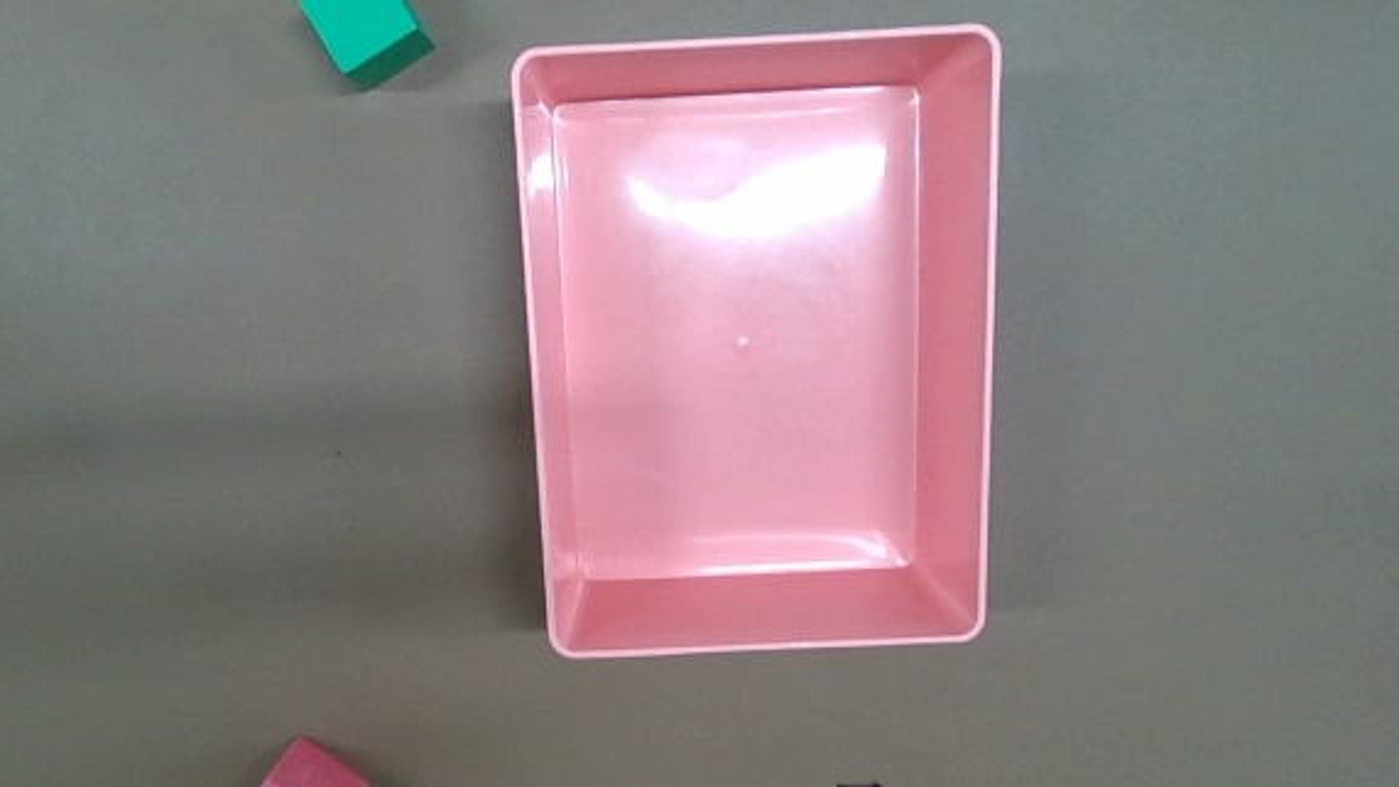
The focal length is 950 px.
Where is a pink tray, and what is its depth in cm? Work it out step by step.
Pixel: (961, 356)
Edges: (754, 39), (782, 649)
Size in pixels = √((782 − 754)² + (649 − 39)²) = 611 px
Physical size ≈ 32.6 cm
Depth = focal length × physical size / size in pixels = 950 × 32.6 / 611 = 50.7 cm
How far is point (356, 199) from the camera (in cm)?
57.5
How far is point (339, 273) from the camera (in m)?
0.585
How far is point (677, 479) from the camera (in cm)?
60.9
